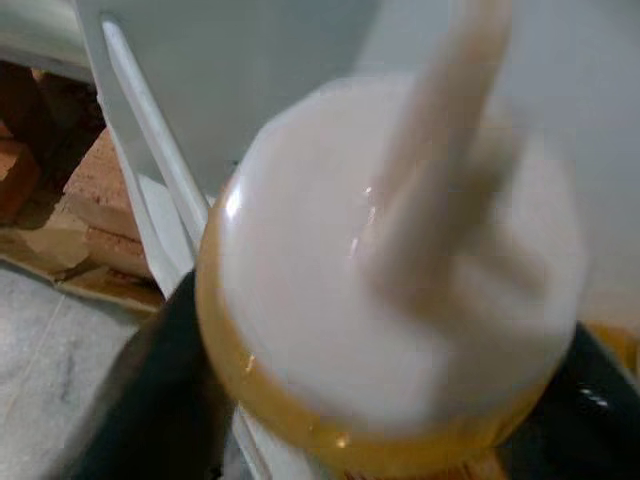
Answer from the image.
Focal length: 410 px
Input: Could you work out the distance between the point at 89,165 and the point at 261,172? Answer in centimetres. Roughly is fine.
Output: 37cm
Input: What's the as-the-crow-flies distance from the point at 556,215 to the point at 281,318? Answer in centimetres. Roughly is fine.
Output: 5cm
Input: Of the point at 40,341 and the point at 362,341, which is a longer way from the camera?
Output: the point at 40,341
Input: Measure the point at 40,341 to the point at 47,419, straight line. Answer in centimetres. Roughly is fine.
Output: 8cm
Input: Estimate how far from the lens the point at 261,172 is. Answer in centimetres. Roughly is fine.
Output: 6cm
